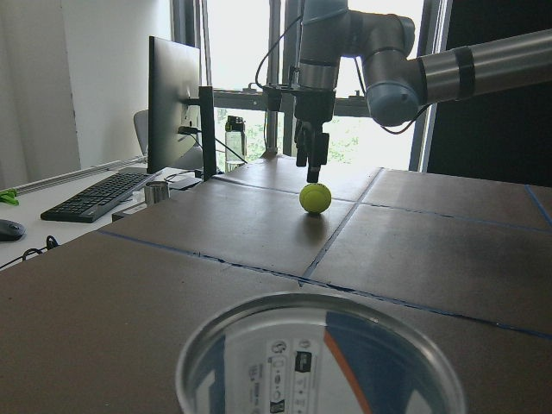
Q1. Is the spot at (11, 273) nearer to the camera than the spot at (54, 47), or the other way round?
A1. Comparing how far the spot at (54, 47) and the spot at (11, 273) are from the camera, the nearer is the spot at (11, 273).

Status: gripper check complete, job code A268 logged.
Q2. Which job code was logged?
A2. The job code logged was A268.

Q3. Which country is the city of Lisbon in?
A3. Lisbon is in Portugal.

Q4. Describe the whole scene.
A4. A robot arm reaches down toward a yellow-green ball on a brown table marked with blue lines. A round metal-rimmed object with a printed surface is in the foreground. On the left is a white desk with a monitor, keyboard and mouse, and there are bright windows behind.

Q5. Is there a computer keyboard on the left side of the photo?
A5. Yes, there is a black keyboard on the white desk at the left.

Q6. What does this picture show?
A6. It shows a robot arm above a small yellow-green ball on a brown table, next to a computer desk by a window.

